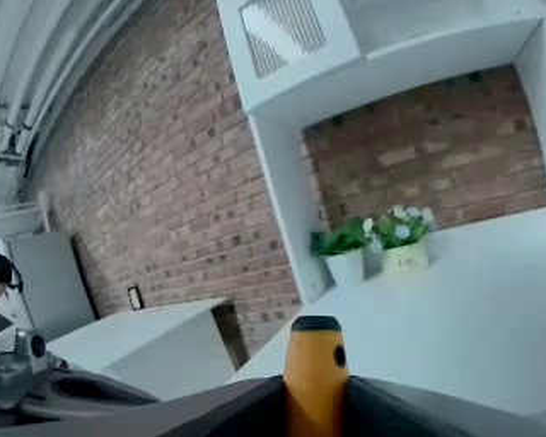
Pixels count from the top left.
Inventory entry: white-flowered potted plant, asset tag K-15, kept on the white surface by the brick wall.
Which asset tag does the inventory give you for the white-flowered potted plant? The asset tag for the white-flowered potted plant is K-15.
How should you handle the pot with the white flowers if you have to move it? Grip the pot gently, keep it upright
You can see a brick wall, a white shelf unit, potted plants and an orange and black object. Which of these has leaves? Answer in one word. Plants
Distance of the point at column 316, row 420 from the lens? 3.3 inches
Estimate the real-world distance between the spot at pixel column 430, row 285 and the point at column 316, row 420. 19.9 inches
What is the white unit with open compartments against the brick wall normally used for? It is normally used for storing or displaying things.
